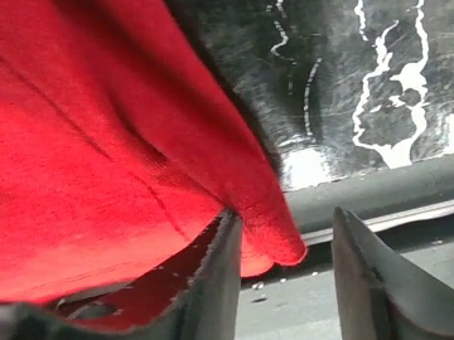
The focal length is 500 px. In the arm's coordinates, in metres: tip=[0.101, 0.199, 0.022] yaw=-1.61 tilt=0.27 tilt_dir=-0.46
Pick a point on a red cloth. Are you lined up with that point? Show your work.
Red cloth: at (64, 144)
Where the gripper would land: (283, 198)
Error right in the image ~ -0.061 m
Error up in the image ~ 0.027 m
Image right, in the arm's axes = (cos(yaw), sin(yaw)) = (cos(-1.61), sin(-1.61)) = (-0.039, -0.999)
Image up, in the arm's axes = (-sin(yaw), cos(yaw)) = (0.999, -0.039)
Move = error right * image right + error up * image up = -0.061 * (-0.039, -0.999) + 0.027 * (0.999, -0.039) = (0.029, 0.060) m
Target = tip + move = (0.101, 0.199) + (0.029, 0.060) = (0.130, 0.259) m
Length of the move = sqrt(0.029**2 + 0.060**2) = 0.067 m
Lined up (within 0.02 m)? 0.067 >= 0.02, so no
